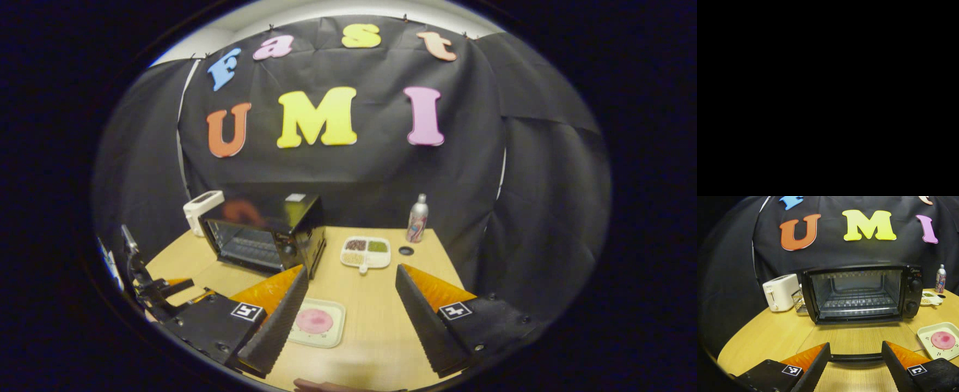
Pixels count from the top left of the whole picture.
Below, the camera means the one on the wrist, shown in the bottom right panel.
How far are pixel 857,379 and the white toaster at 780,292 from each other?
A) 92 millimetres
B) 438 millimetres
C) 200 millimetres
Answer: B)
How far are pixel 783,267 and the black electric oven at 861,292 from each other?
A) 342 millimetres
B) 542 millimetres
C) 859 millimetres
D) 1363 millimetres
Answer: B)
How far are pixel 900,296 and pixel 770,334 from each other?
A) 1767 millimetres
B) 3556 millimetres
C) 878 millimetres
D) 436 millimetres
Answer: D)
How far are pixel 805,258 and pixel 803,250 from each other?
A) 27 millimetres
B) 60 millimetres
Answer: B)
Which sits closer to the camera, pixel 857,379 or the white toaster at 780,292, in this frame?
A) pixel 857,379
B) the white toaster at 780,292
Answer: A)
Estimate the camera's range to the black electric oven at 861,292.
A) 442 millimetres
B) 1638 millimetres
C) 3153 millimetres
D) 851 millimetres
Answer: A)
